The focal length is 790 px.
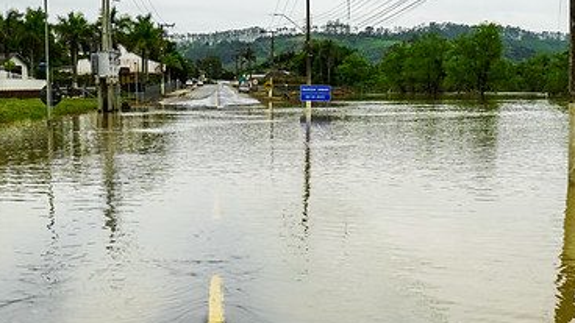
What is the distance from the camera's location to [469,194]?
16.2 m

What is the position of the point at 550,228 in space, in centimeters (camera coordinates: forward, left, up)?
(1243, -399, -104)

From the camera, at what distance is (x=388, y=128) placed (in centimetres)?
4070

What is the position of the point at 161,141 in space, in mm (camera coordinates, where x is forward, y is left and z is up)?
(32125, 5208, 835)

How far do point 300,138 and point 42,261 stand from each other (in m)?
24.5

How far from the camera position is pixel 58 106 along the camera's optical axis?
208ft

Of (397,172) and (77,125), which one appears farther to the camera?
(77,125)

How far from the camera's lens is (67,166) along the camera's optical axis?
71.1ft

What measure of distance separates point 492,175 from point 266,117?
117 feet

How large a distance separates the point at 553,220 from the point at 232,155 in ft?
45.2

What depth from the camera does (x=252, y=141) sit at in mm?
32028

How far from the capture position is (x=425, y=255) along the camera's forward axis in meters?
10.4

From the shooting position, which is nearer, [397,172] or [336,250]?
[336,250]

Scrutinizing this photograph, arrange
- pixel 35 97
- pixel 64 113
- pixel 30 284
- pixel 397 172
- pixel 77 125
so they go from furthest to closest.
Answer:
pixel 35 97, pixel 64 113, pixel 77 125, pixel 397 172, pixel 30 284

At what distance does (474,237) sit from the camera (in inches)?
457

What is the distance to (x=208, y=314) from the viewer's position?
739 centimetres

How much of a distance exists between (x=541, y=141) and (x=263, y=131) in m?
13.0

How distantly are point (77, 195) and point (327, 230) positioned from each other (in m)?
6.02

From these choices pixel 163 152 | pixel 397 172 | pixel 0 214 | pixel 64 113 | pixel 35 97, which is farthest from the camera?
pixel 35 97

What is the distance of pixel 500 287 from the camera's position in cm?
875

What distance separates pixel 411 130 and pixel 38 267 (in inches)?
1231

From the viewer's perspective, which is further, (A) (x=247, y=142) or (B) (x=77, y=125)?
(B) (x=77, y=125)

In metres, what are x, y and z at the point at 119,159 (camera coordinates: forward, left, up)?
(23.61, 5.13, 0.05)
